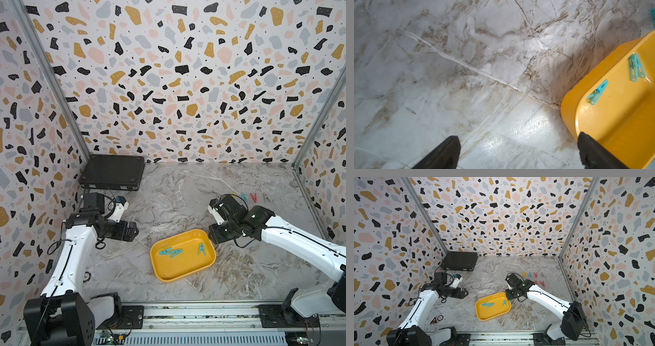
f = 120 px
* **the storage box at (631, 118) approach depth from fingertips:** 14 centimeters.
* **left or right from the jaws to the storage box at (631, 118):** Right.
